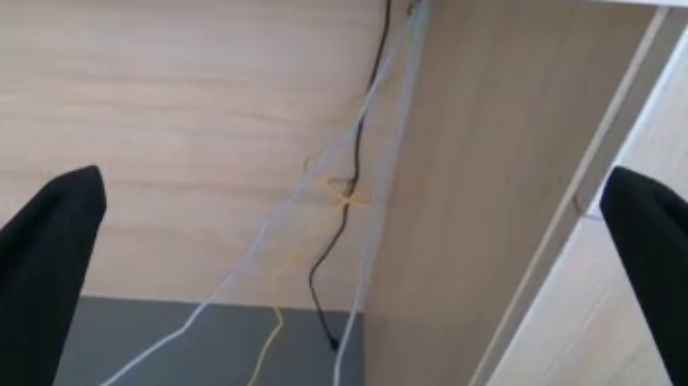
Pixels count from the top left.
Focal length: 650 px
> Distance from the surface at (x=397, y=327) to the surface at (x=44, y=14)? In millimetres, please. Digits only.
601
> Find the depth of the surface at (x=466, y=52). In millimetres, please. Digits only.
600
> Can you tell me whether the surface at (x=8, y=140) or the surface at (x=44, y=14) is closer to the camera?
surface at (x=44, y=14)
> Roughly how far is the surface at (x=97, y=60) from the surface at (x=466, y=52) in the actual scene? In millimetres, please. Digits only.
511
> closer one? the surface at (x=397, y=327) / the surface at (x=657, y=93)
surface at (x=657, y=93)
> Estimate how far from the lens the surface at (x=310, y=6) is. In millimetres, please. Digits only.
791
